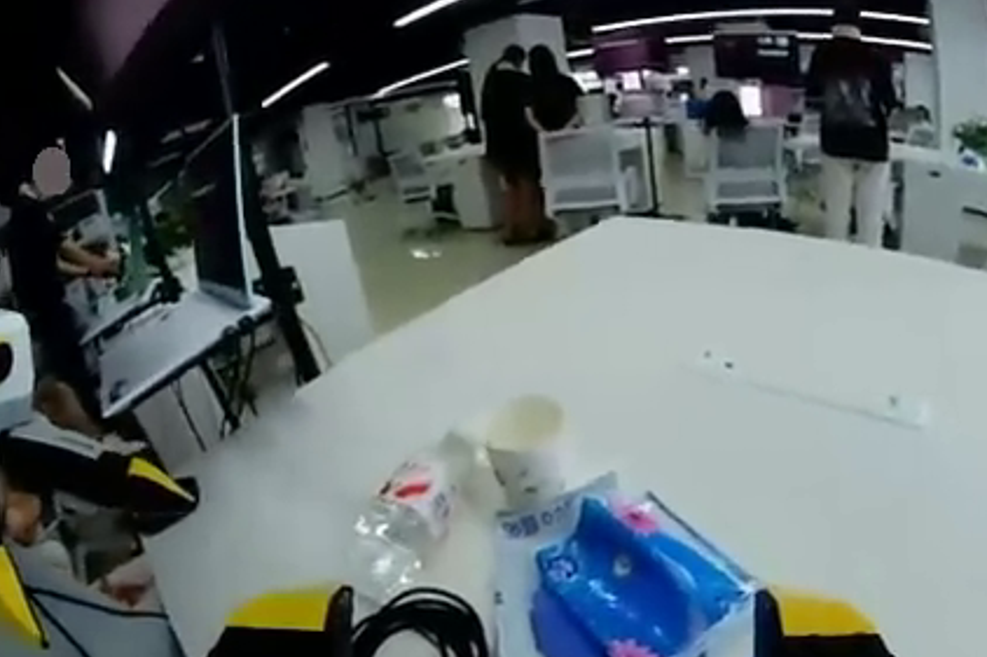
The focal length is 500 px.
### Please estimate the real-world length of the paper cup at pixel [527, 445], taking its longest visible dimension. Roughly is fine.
9 centimetres

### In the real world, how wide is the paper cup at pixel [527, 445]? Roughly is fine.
6 centimetres

